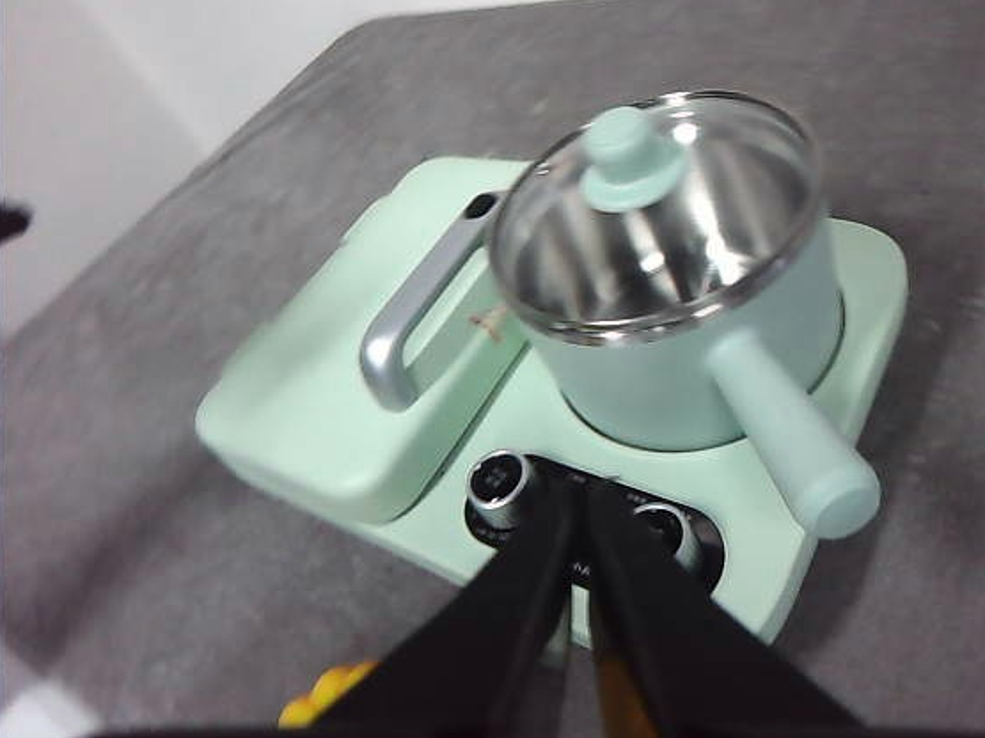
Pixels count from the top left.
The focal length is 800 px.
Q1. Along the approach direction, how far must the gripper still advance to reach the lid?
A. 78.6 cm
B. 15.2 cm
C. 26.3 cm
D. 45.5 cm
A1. C

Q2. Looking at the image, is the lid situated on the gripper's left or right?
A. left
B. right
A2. B

